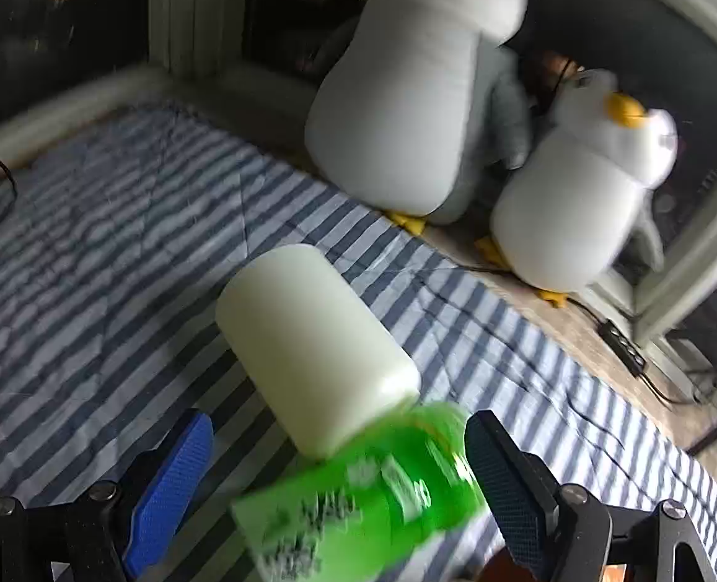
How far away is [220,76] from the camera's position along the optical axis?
0.501 m

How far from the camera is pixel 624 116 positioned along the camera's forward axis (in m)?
0.204

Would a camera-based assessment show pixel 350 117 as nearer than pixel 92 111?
Yes

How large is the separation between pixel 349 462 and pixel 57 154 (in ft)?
1.417

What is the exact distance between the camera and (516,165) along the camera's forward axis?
28.5 cm

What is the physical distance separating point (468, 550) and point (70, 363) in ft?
0.884

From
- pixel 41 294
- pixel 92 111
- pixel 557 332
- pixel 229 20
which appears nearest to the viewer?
pixel 41 294

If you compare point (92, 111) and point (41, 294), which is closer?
point (41, 294)

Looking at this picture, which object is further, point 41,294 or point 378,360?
point 41,294

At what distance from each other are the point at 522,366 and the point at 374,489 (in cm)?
17.2

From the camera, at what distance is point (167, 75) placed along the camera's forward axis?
1.579 ft

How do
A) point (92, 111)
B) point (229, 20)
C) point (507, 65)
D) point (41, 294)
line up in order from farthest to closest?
point (229, 20) > point (92, 111) > point (507, 65) > point (41, 294)

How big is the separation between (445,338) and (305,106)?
0.361 m

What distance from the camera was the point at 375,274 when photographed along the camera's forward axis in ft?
0.943

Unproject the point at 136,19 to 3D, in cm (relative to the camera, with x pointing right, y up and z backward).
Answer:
(-32.9, 42.4, -39.9)

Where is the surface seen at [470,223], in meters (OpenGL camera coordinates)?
(0.114, 0.069, -0.372)

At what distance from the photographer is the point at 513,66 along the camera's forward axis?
0.262 meters

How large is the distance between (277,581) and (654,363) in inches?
16.38

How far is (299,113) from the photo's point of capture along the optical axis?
1.483 ft

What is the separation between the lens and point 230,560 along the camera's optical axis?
0.495 feet

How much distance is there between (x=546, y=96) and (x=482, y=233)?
152mm

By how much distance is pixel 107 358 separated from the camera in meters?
0.201

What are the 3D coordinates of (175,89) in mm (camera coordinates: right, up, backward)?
(-265, 304, -463)
